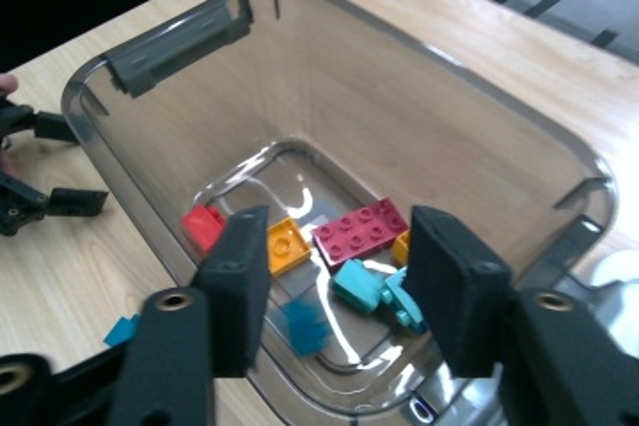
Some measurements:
**Question:** With the gripper opened to 20 mm, will the dark red brick @ (359, 229) fit between the fingers?
**Answer:** nope

**Question:** How long is the dark red brick @ (359, 229) physically (mm)?
**Answer:** 62

**Question:** What's the range from the camera to the pale wooden bench @ (20, 293) (mm)?
**Answer:** 283

**Question:** Find the depth of the teal brick @ (359, 286). Give it in mm.
**Answer:** 246

**Question:** Say how far the teal brick @ (359, 286) is from the small red brick @ (203, 226). Give it in mm.
**Answer:** 111

**Question:** How far is the dark red brick @ (359, 229) located from the pale wooden bench @ (20, 293) (mm)?
**Answer:** 253

